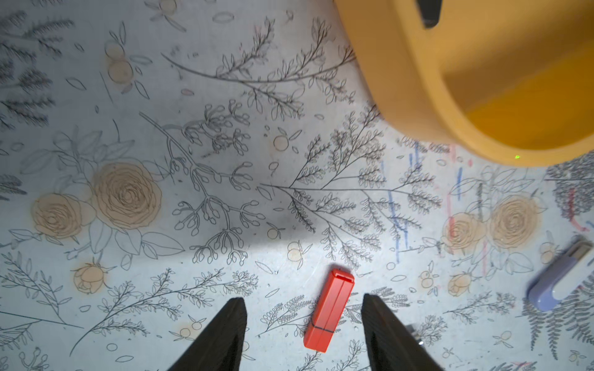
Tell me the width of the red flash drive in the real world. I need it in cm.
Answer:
Approximately 1.9 centimetres.
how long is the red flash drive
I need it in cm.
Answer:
Approximately 5.9 centimetres.
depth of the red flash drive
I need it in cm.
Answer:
Approximately 14.3 centimetres.
